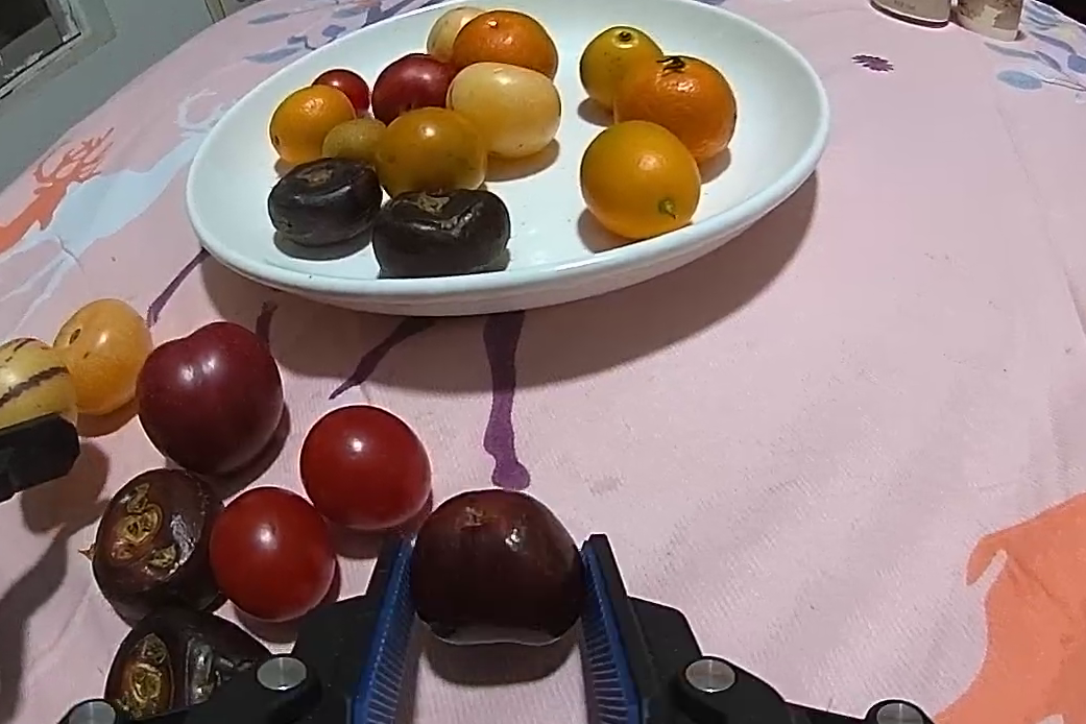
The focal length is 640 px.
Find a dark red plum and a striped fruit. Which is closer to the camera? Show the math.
Dark red plum: at (499, 558), depth ~ 10.6 cm
Striped fruit: at (8, 383), depth ~ 14.1 cm
Comparison: 10.6 < 14.1
Answer: dark red plum
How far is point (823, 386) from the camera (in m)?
0.16
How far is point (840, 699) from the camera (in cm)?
10.5
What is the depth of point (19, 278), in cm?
27.4
